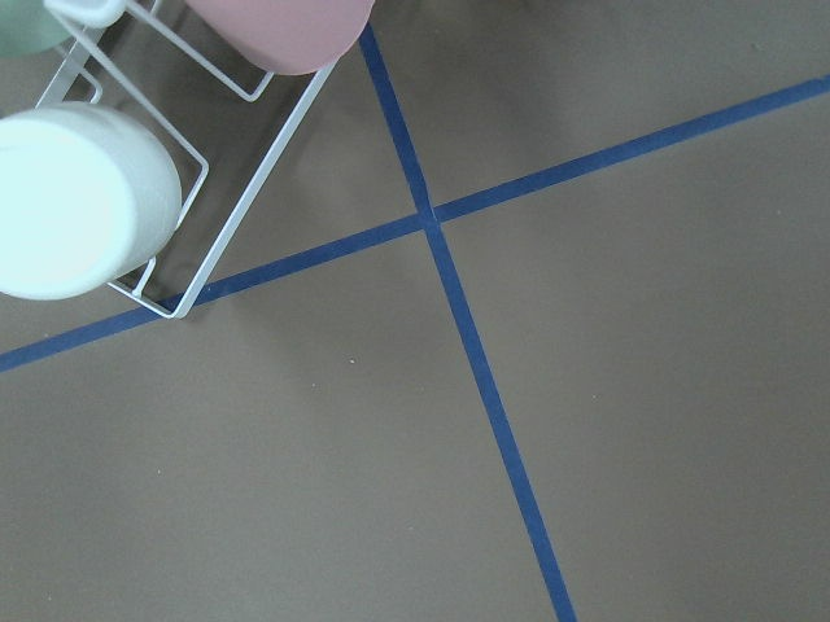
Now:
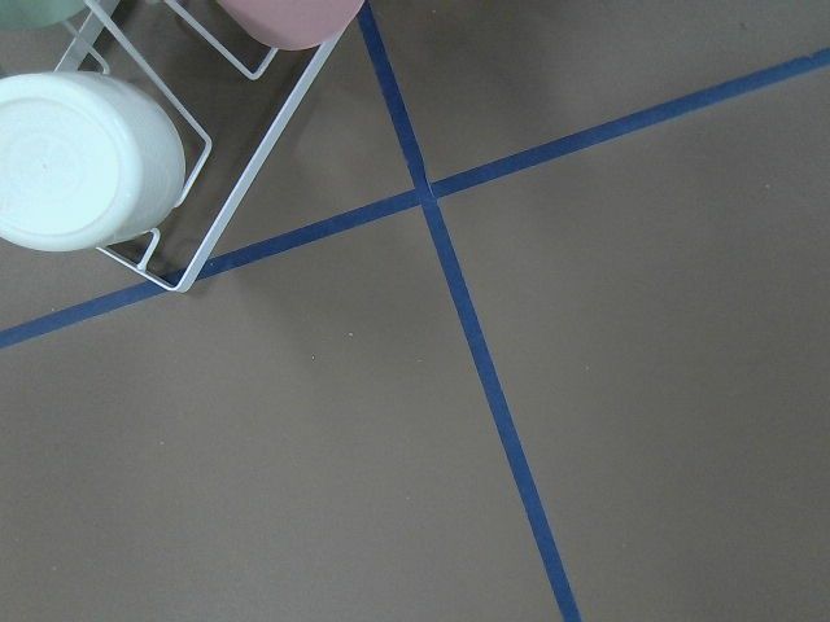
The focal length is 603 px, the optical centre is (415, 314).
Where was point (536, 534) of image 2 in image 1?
[540, 565]
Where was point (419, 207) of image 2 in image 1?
[422, 232]
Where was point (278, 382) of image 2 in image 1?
[277, 410]
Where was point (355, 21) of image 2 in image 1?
[356, 43]
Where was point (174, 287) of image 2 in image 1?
[171, 313]
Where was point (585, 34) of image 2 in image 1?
[592, 54]
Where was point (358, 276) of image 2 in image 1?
[359, 302]
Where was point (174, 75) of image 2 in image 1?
[170, 95]
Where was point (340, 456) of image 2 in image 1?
[340, 486]
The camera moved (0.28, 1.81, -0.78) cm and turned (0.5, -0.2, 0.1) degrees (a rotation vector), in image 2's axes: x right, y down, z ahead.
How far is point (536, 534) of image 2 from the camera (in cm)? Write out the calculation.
In image 1: (540, 565)
Lens distortion: small
Corrected for the turn = (540, 565) rotated by (-0.5, 0.2, -0.1) degrees = (543, 571)
Shift in y = 571 - 534 = 37 px
Pixels from centre = 571 - 314 = 257 px
Depth = (focal length * move down - pixels from centre * move ahead) / shift = (603 * 1.81 - 257 * (-0.78)) / 37 = (1091.43 - (-200.46)) / 37 = 1291.89 / 37 = 34.9 cm
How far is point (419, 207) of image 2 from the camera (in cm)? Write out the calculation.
In image 1: (422, 232)
Lens distortion: small
Corrected for the turn = (422, 232) rotated by (-0.5, 0.2, -0.1) degrees = (424, 237)
Shift in y = 237 - 207 = 30 px
Pixels from centre = 237 - 314 = -77 px
Depth = (focal length * move down - pixels from centre * move ahead) / shift = (603 * 1.81 - (-77) * (-0.78)) / 30 = (1091.43 - 60.06) / 30 = 1031.37 / 30 = 34.4 cm
